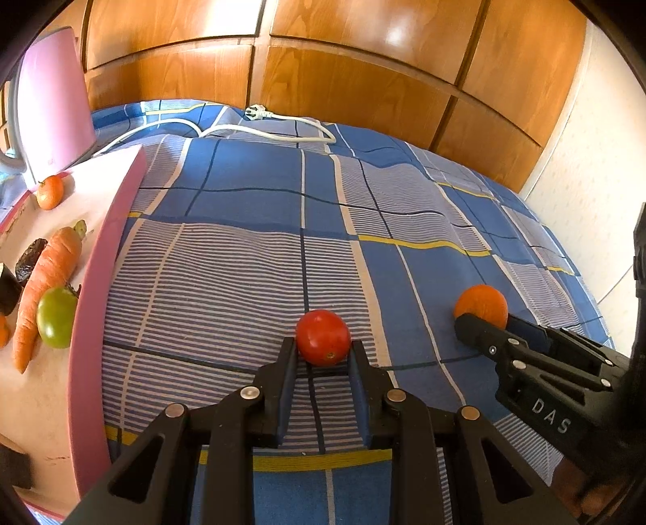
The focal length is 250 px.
Depth comparison of pixel column 295, row 456 and pixel column 378, row 282: the farther is pixel column 378, row 282.
Between pixel column 394, row 364 and pixel column 343, row 136, the one more in the foreground is pixel column 394, row 364.
The distance from the camera to pixel column 198, row 88 is 295 millimetres.
In this image, the depth of pixel column 247, row 107 is roughly 351 millimetres.
Along the camera's viewing axis, pixel column 373, row 398 is 77 millimetres out.
The real-world distance between pixel column 394, row 364 and pixel column 343, row 136 is approximately 357 millimetres.
